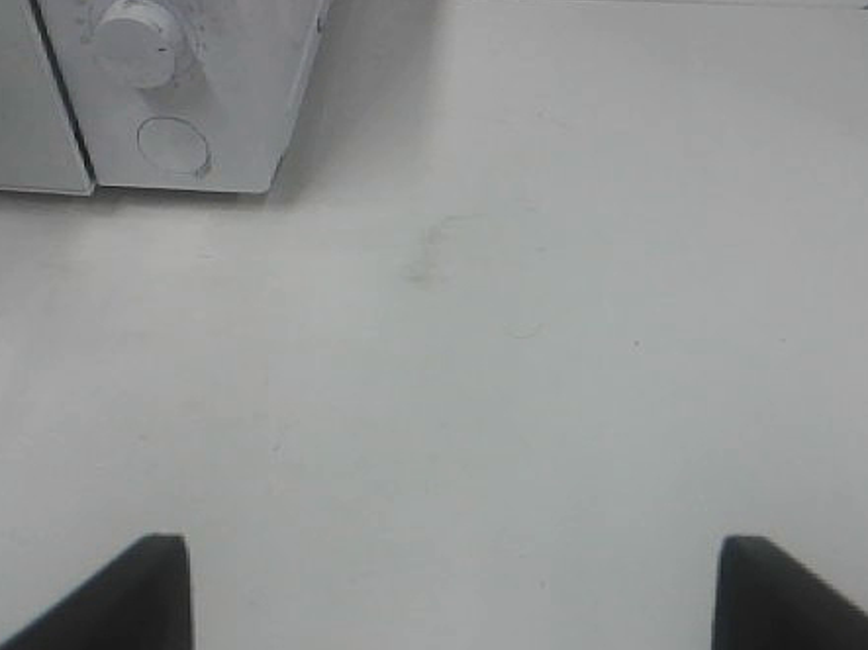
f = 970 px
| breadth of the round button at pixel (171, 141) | 4 centimetres |
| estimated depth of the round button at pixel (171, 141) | 50 centimetres |
